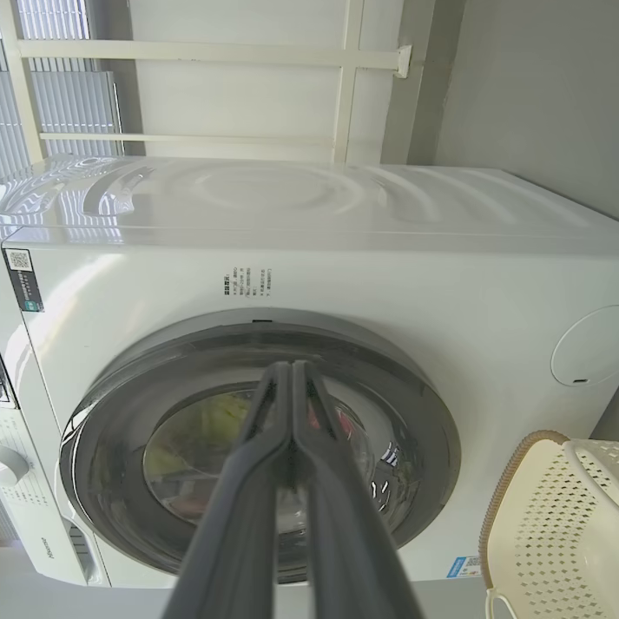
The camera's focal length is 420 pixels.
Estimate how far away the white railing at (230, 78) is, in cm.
92.9
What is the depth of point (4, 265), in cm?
37.7
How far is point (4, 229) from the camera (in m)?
0.392
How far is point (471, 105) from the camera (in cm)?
83.6
